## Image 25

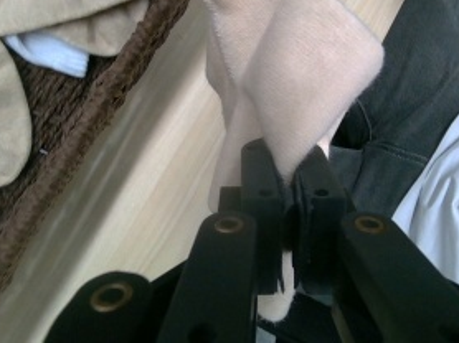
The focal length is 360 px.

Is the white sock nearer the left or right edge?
left
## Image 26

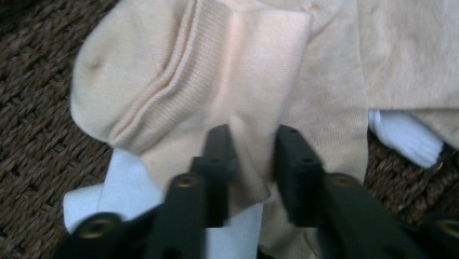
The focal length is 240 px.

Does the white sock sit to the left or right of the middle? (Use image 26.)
right
